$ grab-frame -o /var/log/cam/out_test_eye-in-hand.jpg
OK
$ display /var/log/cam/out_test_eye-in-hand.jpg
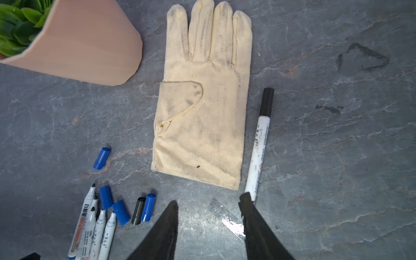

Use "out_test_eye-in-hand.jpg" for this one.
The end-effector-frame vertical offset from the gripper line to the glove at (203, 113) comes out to 8 millimetres up.
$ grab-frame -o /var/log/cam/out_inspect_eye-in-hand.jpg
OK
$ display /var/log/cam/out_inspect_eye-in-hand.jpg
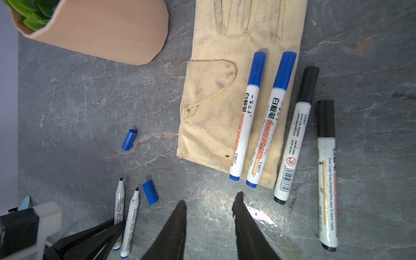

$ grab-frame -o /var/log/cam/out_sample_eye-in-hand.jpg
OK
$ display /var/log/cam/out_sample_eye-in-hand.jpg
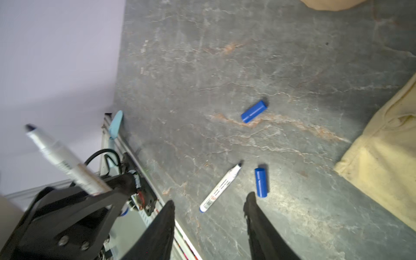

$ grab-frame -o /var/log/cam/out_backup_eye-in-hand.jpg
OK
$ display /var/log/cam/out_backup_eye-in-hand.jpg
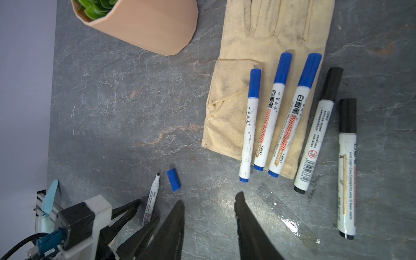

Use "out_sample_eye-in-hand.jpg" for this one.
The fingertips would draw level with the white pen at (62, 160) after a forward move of 34 millimetres.
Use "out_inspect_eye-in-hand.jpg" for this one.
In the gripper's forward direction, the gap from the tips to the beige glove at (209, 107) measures 121 millimetres.
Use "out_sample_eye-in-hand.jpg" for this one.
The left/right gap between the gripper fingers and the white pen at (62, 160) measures 119 millimetres left.
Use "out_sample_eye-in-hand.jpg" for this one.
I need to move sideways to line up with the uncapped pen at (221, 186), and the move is 20 millimetres right.
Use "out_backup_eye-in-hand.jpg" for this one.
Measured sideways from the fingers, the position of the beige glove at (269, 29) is 79 millimetres right.
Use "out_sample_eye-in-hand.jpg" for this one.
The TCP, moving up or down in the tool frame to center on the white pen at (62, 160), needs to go 10 millimetres up.
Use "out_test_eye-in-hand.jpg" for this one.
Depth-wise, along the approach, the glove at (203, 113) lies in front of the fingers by 132 millimetres.
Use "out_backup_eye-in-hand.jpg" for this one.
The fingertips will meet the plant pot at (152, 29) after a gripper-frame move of 68 millimetres left, 105 millimetres up and 147 millimetres forward.
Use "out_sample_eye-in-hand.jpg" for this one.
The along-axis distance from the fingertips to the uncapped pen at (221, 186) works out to 104 millimetres.
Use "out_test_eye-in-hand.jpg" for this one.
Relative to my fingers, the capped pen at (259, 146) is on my right.
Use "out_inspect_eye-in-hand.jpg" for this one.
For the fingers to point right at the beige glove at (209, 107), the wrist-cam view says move up.
